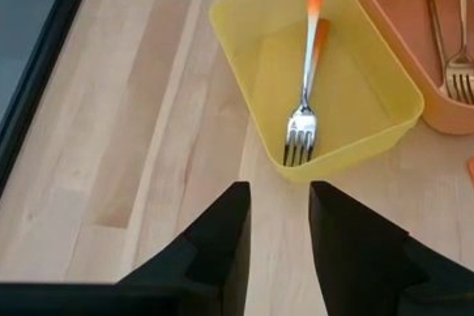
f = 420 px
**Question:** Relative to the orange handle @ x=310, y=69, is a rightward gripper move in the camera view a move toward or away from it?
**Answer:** toward

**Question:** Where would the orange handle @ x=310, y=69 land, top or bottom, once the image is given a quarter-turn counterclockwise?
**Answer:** top

